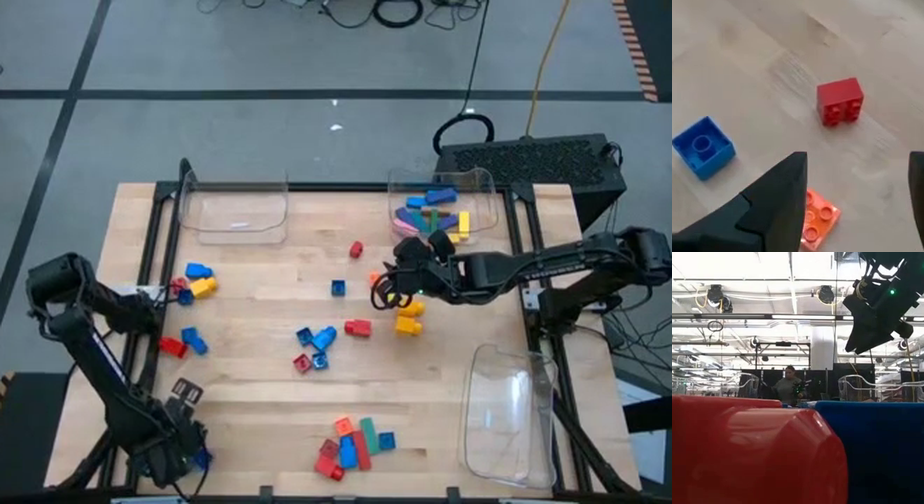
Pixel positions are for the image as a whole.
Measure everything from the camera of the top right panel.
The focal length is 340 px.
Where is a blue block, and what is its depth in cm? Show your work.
Location: (703, 146)
Opposite edges: (690, 128), (721, 169)
Apparent span = sqrt((721 - 690)^2 + (169 - 128)^2) = 51 px
Real span ≈ 3.7 cm
Distance = focal length * real span / apparent span = 340 * 3.7 / 51 = 24.7 cm
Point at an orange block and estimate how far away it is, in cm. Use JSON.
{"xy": [817, 220], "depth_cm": 22.0}
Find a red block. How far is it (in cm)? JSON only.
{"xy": [839, 101], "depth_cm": 25.5}
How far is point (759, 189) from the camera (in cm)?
7.6
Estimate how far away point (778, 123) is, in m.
0.278
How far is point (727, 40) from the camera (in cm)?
32.3
